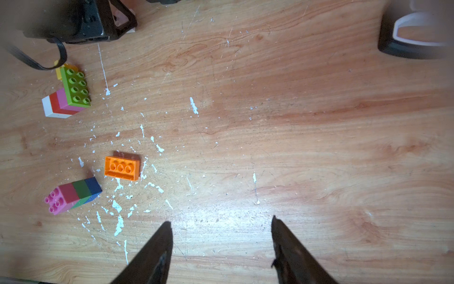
Input: Determine whether the orange brick is within 16 centimeters of the end-effector fingertips.
a) No
b) Yes
Output: a) No
